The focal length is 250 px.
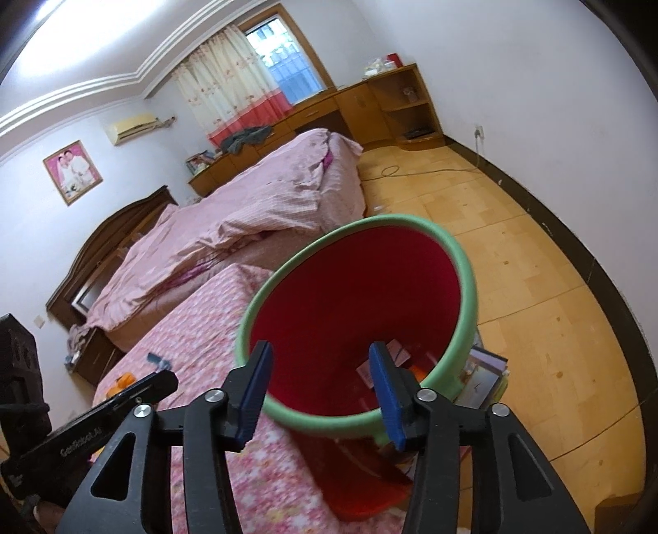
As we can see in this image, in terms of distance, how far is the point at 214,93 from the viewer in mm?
2495

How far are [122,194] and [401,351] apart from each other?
309.3 cm

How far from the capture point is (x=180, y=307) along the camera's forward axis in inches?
18.59

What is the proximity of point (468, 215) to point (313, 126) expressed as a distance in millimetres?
2290

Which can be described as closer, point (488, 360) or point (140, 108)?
point (488, 360)

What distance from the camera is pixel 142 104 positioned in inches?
90.16

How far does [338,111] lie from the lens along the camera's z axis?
245.2 centimetres

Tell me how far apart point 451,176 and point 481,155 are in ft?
0.903

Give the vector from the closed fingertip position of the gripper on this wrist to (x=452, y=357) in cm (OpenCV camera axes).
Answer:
(8.9, 1.7, 2.7)

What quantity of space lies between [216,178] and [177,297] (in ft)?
8.846

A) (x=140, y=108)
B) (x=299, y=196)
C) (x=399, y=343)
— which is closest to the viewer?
(x=399, y=343)

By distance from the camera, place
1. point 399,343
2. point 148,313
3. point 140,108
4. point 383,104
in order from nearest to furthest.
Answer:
point 399,343, point 148,313, point 383,104, point 140,108

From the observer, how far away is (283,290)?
1.066 feet

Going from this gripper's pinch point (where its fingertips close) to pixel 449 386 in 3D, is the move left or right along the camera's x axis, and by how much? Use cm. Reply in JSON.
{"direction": "right", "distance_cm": 8.9}

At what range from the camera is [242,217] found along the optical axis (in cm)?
76.0

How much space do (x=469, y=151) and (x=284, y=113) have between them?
2.349 meters

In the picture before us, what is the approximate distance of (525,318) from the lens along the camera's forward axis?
0.624 meters

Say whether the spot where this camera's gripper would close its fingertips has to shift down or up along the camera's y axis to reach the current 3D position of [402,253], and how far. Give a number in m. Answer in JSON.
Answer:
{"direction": "up", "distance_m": 0.070}

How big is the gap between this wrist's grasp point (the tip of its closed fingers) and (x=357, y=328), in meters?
0.292

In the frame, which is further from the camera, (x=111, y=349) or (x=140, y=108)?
(x=140, y=108)

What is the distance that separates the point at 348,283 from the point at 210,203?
1.819m

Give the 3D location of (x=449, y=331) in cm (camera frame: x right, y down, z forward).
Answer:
(17.8, 7.1, 32.2)

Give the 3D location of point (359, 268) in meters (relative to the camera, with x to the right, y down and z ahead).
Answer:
(0.049, -0.016, 0.343)

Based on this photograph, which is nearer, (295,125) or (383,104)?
(383,104)

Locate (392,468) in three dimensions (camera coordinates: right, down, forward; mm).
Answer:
(108, 294, 309)

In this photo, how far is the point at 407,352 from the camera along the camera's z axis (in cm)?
40.9

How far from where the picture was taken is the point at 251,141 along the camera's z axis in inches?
106.22
